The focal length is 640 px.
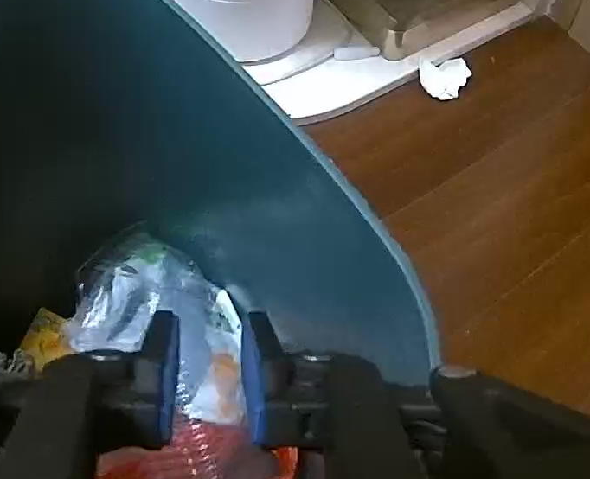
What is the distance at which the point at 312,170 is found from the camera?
0.171 metres

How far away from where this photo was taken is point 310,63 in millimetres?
745

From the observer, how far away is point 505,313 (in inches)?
24.71

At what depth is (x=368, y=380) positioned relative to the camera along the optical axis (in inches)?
3.81

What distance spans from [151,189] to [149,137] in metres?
0.039

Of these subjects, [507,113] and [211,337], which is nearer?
[211,337]

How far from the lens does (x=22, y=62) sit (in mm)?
228

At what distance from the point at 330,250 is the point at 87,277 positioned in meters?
0.203

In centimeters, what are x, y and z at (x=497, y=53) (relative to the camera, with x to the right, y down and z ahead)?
(26.9, -23.5, 78.8)

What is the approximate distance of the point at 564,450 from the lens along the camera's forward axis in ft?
0.232

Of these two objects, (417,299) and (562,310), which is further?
(562,310)

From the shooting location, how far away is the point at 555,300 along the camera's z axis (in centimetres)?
63.6

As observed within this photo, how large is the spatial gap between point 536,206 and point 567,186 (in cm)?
5.4

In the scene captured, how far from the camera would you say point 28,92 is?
9.48 inches

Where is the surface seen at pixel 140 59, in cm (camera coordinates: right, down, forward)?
(-5.6, -6.6, 22.7)

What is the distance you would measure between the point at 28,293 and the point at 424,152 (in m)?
0.492

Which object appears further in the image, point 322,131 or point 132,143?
point 322,131
